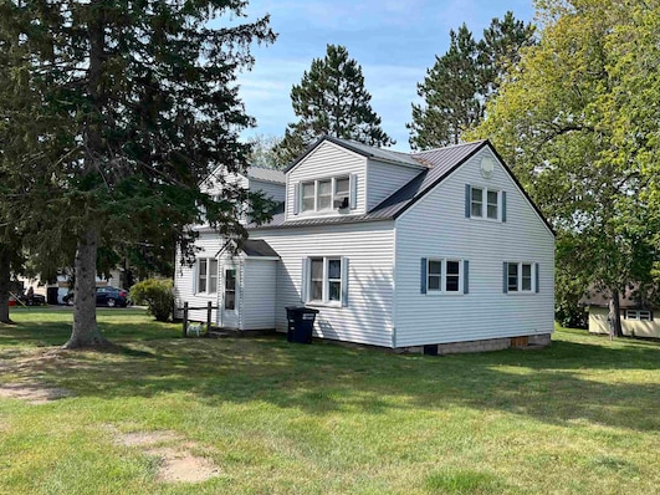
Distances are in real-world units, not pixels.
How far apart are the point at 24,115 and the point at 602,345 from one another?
21860 mm

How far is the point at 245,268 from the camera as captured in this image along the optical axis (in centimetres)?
1942

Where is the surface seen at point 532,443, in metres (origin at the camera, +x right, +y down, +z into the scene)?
(2.45, 2.36, 7.03)

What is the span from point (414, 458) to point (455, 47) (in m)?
36.9

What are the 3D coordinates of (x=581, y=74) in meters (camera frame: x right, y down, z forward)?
(10.74, -7.42, 24.37)

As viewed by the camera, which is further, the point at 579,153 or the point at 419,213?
the point at 579,153

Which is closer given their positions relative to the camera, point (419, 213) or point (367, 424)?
point (367, 424)

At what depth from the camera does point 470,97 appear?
38.3 meters

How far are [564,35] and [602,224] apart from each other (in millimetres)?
8369

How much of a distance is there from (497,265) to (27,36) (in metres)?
14.7

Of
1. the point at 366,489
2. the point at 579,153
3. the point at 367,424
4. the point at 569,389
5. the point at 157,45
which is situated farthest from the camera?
the point at 579,153

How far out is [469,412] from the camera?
880 centimetres

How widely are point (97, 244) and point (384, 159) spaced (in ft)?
27.3

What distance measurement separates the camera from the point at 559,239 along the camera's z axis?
23825 mm

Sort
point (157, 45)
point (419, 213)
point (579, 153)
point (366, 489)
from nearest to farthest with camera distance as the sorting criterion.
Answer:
point (366, 489)
point (157, 45)
point (419, 213)
point (579, 153)

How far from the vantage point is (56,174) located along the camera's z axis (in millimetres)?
13734

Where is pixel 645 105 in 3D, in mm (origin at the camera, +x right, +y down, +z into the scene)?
(9999, -4507, 17994)

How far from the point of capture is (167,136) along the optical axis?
1528 cm

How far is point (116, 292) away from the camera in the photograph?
40685 millimetres

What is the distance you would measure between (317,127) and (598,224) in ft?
76.1

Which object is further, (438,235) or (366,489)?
(438,235)

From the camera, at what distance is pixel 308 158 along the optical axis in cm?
1921

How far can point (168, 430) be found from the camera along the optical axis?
24.5 ft
